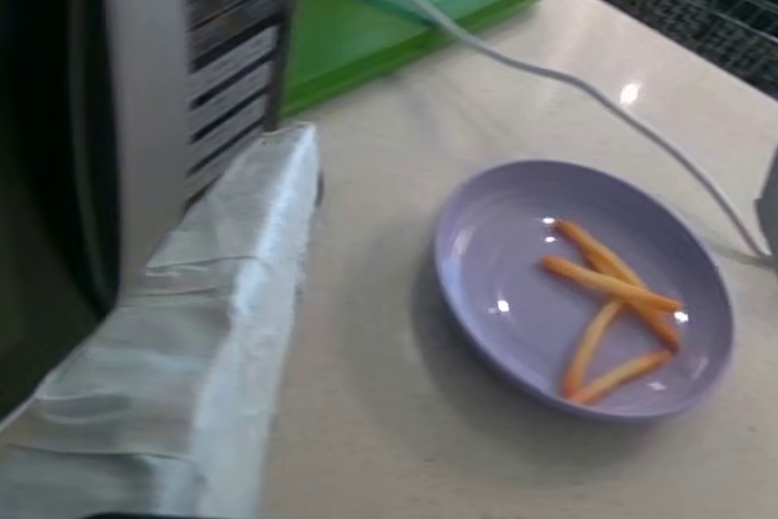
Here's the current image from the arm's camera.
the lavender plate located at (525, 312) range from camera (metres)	0.488
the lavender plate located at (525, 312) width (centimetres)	19.2
